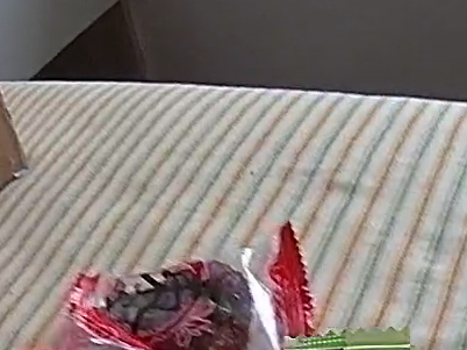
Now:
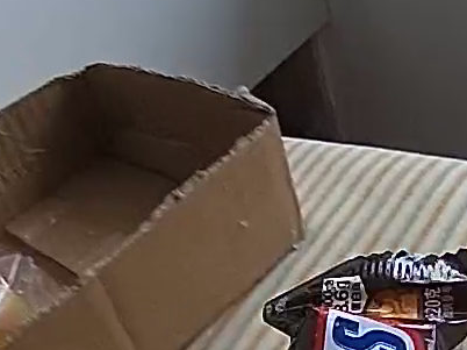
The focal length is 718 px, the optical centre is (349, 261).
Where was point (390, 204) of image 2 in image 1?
[107, 128]
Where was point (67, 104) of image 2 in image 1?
out of view
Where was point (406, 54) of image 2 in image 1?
[211, 10]
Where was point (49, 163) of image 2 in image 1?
out of view
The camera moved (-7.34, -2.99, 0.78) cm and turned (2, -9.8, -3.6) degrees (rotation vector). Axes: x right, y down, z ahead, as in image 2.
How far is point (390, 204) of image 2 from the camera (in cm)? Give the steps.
Match in image 1: (107, 128)
Lens distortion: too large to triangulate
Depth by eye ≈ 33.0 cm
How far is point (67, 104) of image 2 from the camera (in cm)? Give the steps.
Match in image 1: out of view, so can't triangulate
Depth by eye ≈ 37.6 cm
